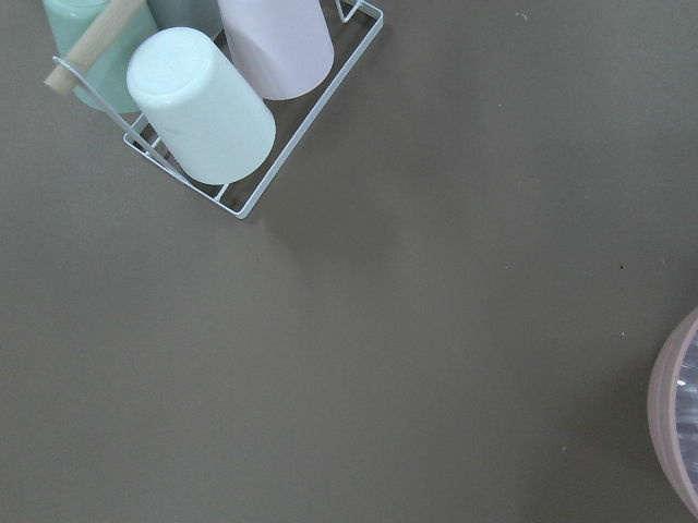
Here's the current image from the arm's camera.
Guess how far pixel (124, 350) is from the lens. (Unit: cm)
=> Approx. 42.6 cm.
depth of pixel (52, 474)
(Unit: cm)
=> Approx. 40.9 cm.
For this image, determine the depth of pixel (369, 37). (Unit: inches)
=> Approx. 18.2 in.
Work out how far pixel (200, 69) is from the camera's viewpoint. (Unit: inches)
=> Approx. 11.4 in.
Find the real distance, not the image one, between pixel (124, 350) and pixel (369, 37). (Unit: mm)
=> Approx. 349 mm.
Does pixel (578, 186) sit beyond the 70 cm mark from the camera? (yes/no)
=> No.
